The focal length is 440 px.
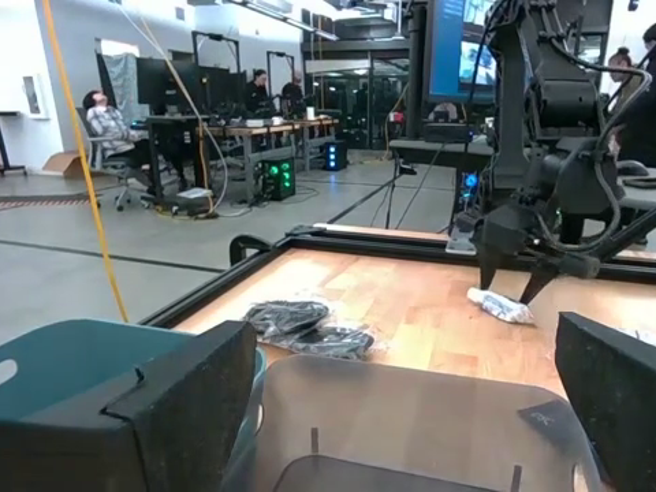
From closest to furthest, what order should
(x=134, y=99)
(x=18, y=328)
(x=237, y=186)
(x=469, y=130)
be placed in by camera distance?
1. (x=469, y=130)
2. (x=18, y=328)
3. (x=134, y=99)
4. (x=237, y=186)

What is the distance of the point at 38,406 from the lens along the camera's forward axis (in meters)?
0.360

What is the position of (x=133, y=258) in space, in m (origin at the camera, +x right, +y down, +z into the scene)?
(-1.384, 0.094, 3.275)

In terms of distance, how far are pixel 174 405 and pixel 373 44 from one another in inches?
241.98

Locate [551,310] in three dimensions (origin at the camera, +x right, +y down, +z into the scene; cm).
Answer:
(28.7, 8.3, 54.4)

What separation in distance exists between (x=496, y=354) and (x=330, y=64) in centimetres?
587.6

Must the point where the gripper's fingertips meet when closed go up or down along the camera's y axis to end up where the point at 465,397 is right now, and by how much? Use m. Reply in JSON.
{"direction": "down", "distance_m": 0.079}

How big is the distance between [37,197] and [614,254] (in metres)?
5.892

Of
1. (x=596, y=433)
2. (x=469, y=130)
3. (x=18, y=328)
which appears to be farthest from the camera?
(x=18, y=328)

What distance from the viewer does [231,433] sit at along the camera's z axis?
9.1 cm

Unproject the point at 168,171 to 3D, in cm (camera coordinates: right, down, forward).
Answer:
(-166.8, -78.6, 482.0)

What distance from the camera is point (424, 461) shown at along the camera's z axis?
306 millimetres

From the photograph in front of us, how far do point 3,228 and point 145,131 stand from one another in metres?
1.500

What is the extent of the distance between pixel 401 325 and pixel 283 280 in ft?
0.701

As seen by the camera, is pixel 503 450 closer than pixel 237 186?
Yes

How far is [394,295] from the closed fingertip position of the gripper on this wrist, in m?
0.504

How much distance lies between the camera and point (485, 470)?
291 millimetres

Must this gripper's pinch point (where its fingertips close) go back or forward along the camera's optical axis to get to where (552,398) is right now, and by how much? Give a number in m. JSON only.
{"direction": "forward", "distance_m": 0.149}

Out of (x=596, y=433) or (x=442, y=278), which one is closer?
(x=596, y=433)

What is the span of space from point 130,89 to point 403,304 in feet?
15.042

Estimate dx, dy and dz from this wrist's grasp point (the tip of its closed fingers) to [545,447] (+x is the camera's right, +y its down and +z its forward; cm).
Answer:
(11.7, 10.5, 15.4)

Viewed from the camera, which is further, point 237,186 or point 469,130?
point 237,186

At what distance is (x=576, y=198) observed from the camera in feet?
1.415

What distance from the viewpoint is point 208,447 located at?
82 millimetres

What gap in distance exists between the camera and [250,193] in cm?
481.5

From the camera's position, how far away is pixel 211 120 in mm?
4637

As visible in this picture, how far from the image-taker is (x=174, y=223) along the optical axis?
420.4cm
